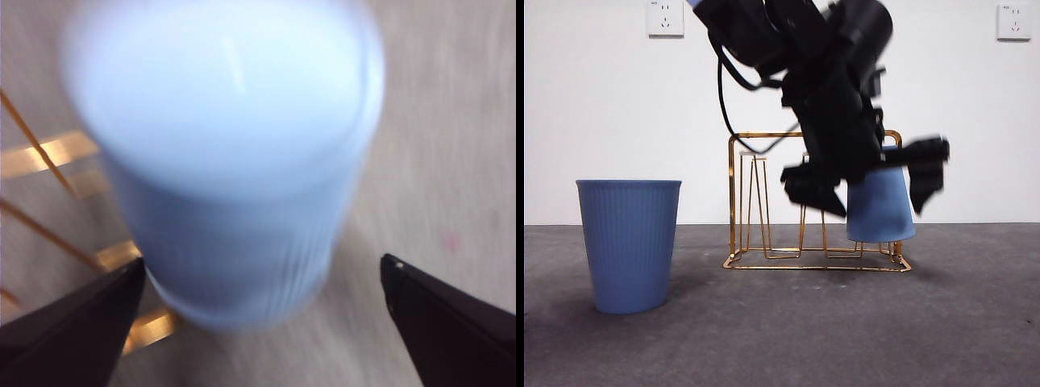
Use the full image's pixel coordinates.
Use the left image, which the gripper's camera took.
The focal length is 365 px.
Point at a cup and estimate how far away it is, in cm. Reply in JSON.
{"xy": [234, 160], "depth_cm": 21.8}
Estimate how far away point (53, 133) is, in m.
0.256
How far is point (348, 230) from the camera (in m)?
0.235
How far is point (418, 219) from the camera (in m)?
0.243
